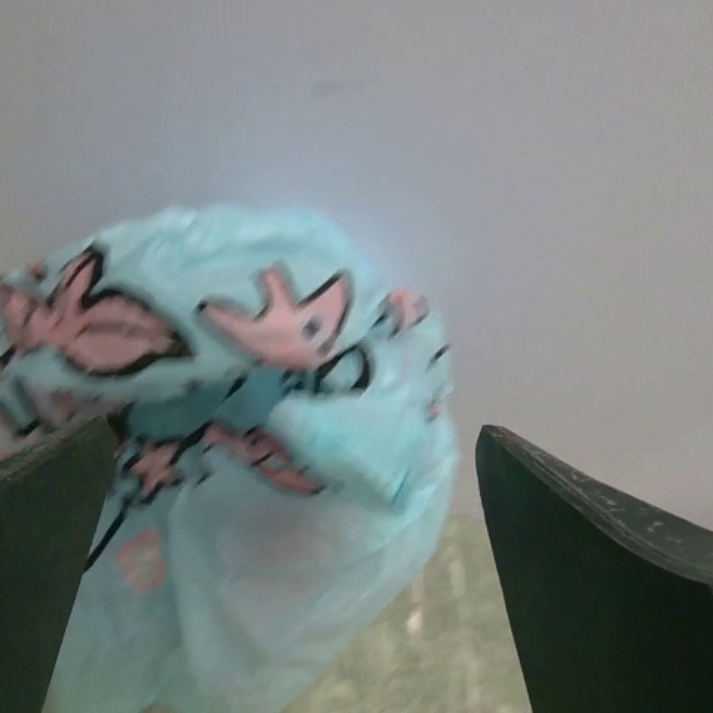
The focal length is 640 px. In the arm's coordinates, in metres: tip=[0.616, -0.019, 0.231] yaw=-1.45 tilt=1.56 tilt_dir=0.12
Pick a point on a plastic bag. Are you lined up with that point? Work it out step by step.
Plastic bag: pixel (207, 327)
Going straight down, the gripper lands at: (36, 639)
Error right in the image ≈ -0.009 m (measured in the arm's xy plane; from this camera angle, the point appears right of the landing spot)
Error up in the image ≈ 0.056 m
Image right, in the arm's axes = (cos(yaw), sin(yaw)) = (cos(-1.45), sin(-1.45)) = (0.121, -0.993)
Image up, in the arm's axes = (-sin(yaw), cos(yaw)) = (0.993, 0.121)
Move = error right × image right + error up × image up = -0.009 × (0.121, -0.993) + 0.056 × (0.993, 0.121) = (0.055, 0.016) m
New position = tip + move = (0.616, -0.019) + (0.055, 0.016) = (0.671, -0.003) m
Length of the move = √(0.055² + 0.016²) = 0.057 m
Lined up (within 0.02 m)? 0.057 ≥ 0.02, so no
